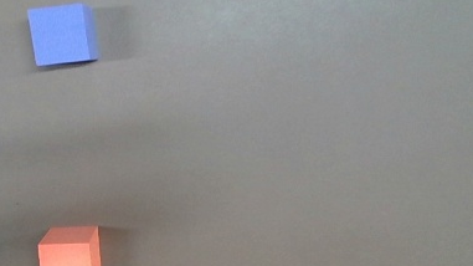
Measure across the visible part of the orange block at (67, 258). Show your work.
Real size: about 7.3 cm
Endpoints: (39, 258), (99, 258)
Size in pixels = 99 - 39 = 60 px
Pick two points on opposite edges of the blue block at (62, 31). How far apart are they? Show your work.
Real size: about 5.8 cm
Endpoints: (59, 6), (66, 62)
Size in pixels = sqrt((66 - 59)^2 + (62 - 6)^2) = 56 px
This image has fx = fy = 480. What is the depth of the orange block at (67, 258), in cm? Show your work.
Depth = focal length * real size / size in pixels = 480 * 7.3 / 60 = 58.4 cm
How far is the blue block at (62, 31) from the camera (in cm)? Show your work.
Depth = focal length * real size / size in pixels = 480 * 5.8 / 56 = 49.7 cm
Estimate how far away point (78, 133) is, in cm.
59.8
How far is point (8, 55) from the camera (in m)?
0.579
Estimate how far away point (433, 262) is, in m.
0.626
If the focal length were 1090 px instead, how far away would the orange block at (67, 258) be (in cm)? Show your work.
Depth = focal length * real size / size in pixels = 1090 * 7.3 / 60 = 132.6 cm
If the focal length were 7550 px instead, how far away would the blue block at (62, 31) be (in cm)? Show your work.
Depth = focal length * real size / size in pixels = 7550 * 5.8 / 56 = 782.0 cm
